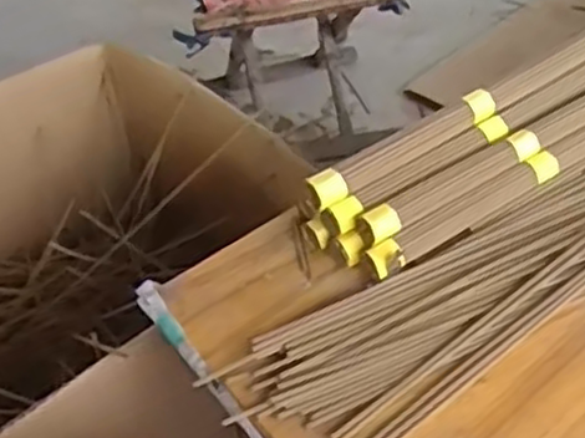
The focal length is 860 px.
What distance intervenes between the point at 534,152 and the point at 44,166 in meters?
0.536

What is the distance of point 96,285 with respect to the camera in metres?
0.808

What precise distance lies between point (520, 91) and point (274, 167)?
24.8cm

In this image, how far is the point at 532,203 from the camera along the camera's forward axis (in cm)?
60.1

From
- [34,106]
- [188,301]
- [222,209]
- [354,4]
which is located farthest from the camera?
[354,4]

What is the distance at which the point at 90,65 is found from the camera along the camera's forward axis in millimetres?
893

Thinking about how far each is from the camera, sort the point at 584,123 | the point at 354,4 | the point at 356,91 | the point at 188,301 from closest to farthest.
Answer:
the point at 188,301 → the point at 584,123 → the point at 354,4 → the point at 356,91

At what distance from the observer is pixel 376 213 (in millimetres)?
567

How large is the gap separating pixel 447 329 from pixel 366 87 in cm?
106.2

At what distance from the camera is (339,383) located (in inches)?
20.37

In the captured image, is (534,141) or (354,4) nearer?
(534,141)

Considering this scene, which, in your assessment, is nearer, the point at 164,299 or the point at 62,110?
the point at 164,299

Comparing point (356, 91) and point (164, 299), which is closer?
point (164, 299)

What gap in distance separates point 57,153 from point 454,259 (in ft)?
1.671

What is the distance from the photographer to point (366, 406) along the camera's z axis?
1.659 ft

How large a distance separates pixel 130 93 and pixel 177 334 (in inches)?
15.44

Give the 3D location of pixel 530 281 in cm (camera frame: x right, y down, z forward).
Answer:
(15.6, 4.2, 55.2)

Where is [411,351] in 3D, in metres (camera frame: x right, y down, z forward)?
(0.073, 0.081, 0.527)

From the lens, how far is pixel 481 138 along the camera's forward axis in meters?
0.617

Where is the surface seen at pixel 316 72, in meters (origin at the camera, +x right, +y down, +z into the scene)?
(0.043, -0.256, 1.492)

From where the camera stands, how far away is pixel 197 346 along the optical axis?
1.840 ft

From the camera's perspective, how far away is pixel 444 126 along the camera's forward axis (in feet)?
2.019

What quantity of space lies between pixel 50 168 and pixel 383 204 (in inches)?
18.97
